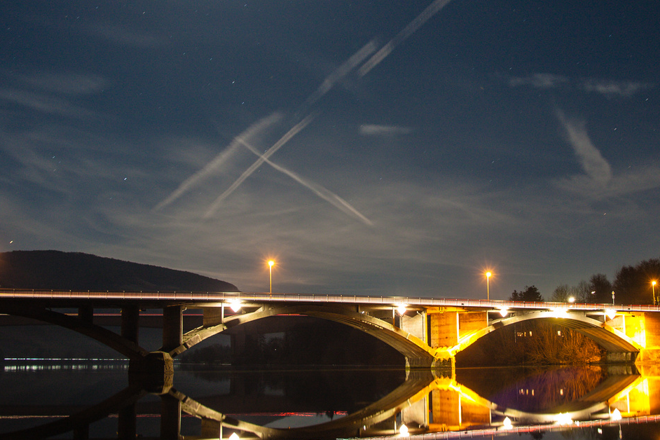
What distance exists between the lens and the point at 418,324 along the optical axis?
71782 mm

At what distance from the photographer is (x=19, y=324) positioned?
8032 cm

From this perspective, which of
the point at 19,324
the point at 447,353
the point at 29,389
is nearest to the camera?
the point at 29,389

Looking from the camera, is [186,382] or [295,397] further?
[186,382]

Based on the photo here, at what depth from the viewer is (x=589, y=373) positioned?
62084 mm

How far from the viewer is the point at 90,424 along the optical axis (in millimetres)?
25256

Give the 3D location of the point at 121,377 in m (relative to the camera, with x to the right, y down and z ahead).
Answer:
(-23.87, 18.14, 80.18)

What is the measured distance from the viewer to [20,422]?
2723 centimetres

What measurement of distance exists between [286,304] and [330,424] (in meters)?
36.3

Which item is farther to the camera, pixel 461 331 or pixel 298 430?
pixel 461 331

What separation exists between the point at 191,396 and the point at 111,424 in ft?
59.0

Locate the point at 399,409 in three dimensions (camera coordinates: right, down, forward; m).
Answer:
(3.09, 8.23, 29.08)

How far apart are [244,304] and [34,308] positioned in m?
16.5

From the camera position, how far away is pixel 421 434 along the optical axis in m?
19.7

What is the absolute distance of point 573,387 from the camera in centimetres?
4234

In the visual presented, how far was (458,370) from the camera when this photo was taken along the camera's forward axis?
255 ft

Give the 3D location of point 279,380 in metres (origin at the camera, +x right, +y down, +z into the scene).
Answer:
(-4.50, 14.78, 62.58)

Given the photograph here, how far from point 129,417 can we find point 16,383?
1751 inches

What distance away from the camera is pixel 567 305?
74.9 meters

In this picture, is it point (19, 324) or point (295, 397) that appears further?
point (19, 324)

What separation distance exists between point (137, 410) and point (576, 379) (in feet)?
118

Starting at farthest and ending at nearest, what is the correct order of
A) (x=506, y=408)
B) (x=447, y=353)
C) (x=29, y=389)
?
1. (x=447, y=353)
2. (x=29, y=389)
3. (x=506, y=408)

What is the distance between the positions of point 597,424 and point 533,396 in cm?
1537
